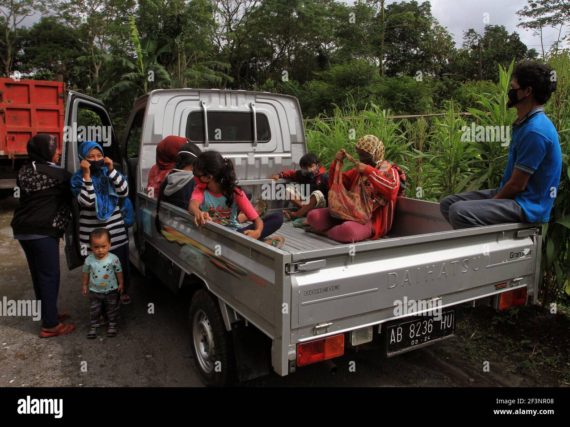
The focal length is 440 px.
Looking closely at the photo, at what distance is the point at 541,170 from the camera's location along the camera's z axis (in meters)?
2.93

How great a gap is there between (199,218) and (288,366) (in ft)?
3.78

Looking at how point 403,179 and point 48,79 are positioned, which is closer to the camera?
point 403,179

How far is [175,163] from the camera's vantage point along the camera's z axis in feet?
13.4

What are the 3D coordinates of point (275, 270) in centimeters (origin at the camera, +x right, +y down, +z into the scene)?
(-4, 27, 207)

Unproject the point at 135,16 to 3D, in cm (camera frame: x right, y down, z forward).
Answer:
(-502, -662, 1473)

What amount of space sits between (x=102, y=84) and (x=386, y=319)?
17.3 meters

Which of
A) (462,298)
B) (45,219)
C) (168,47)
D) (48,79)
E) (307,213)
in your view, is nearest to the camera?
(462,298)

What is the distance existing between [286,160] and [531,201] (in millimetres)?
2821

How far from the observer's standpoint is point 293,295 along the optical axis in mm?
2037

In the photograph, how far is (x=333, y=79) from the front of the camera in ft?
57.1

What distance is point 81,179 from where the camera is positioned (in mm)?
3639

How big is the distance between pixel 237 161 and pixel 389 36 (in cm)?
2155

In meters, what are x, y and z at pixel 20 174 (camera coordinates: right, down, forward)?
(-2.23, -0.33, 3.71)

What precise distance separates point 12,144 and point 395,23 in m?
20.0

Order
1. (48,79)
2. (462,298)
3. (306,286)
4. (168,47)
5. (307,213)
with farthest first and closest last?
(48,79), (168,47), (307,213), (462,298), (306,286)

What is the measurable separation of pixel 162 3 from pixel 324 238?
42.3ft

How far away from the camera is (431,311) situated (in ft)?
8.35

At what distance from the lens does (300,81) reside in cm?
2584

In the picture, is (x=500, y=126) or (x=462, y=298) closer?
(x=462, y=298)

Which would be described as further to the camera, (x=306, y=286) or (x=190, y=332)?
(x=190, y=332)

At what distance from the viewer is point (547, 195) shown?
2.95m

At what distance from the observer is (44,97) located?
9359 millimetres
